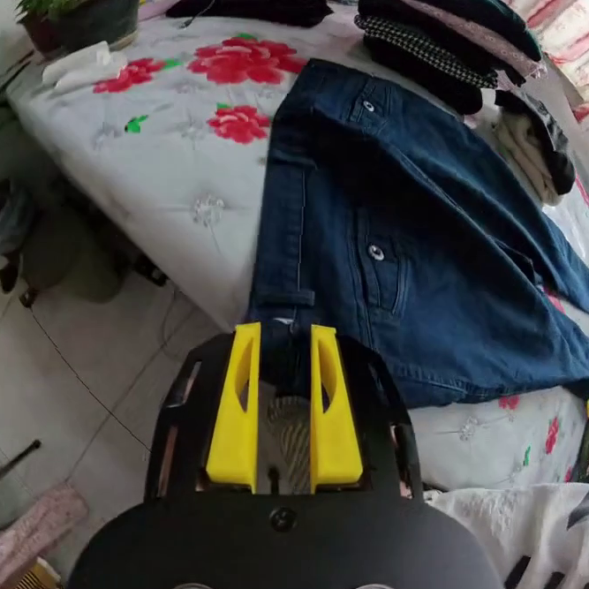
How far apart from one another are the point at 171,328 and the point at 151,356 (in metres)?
0.15

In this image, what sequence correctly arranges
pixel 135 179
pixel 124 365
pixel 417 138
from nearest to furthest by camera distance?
pixel 135 179 → pixel 417 138 → pixel 124 365

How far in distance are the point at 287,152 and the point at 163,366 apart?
0.95 metres

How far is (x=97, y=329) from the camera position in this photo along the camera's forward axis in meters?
0.90

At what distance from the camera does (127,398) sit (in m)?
0.84

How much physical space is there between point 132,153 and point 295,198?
7.94 inches

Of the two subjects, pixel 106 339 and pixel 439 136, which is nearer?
pixel 439 136

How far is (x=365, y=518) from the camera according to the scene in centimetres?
4.0

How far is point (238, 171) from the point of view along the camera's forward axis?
9.70 inches

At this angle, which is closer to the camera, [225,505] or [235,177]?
[225,505]

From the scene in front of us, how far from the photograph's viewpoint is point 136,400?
85.1 centimetres

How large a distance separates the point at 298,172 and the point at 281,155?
3.2cm

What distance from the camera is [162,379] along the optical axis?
897 mm

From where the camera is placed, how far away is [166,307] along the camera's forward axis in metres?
0.98

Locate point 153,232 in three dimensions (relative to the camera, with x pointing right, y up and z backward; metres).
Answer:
(-0.144, 0.067, -0.228)

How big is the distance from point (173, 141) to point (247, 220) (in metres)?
0.14

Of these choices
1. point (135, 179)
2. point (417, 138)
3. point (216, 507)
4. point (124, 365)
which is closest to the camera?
point (216, 507)

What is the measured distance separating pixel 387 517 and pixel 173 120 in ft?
1.27

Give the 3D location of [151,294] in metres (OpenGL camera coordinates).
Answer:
(-0.624, 0.014, -0.983)

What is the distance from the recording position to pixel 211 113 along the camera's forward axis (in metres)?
0.27

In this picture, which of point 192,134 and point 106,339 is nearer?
point 192,134

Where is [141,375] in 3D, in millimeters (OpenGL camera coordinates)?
(-644, -324, -885)

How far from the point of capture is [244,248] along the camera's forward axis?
0.746 ft
